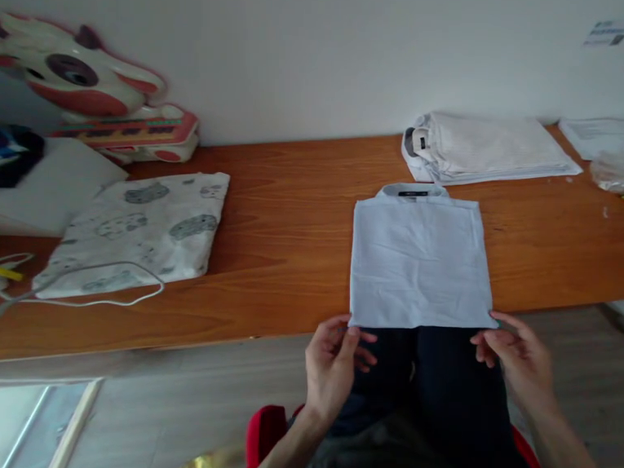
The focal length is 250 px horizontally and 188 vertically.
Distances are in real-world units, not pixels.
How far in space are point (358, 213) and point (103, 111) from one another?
22.97 inches

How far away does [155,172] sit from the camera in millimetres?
714

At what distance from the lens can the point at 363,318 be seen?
367mm

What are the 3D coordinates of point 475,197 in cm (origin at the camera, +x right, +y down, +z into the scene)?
(34.4, -10.5, 47.0)

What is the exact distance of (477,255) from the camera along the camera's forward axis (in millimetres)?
383

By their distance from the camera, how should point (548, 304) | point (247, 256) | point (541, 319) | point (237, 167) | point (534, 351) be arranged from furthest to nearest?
point (541, 319) → point (237, 167) → point (247, 256) → point (548, 304) → point (534, 351)

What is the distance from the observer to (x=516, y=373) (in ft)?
0.875

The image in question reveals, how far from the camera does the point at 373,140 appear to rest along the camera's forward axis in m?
0.633

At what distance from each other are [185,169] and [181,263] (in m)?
0.349

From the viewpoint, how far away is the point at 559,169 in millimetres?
433

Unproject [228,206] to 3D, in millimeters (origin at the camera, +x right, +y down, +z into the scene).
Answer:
(-164, -77, 593)

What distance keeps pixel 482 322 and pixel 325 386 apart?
0.240m

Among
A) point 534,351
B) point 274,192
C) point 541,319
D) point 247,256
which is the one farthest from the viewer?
point 541,319

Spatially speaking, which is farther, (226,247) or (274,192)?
(274,192)

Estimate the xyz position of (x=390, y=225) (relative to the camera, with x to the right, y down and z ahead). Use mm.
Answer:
(144, -21, 448)

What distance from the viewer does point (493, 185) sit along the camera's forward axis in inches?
18.93

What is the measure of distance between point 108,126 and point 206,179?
238mm

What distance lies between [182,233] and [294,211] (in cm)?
20.6

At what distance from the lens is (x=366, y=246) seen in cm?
44.0

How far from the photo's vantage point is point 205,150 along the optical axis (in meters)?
0.749

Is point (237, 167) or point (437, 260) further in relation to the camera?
point (237, 167)

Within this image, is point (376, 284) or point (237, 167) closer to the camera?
point (376, 284)

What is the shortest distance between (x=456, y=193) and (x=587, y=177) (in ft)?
0.995
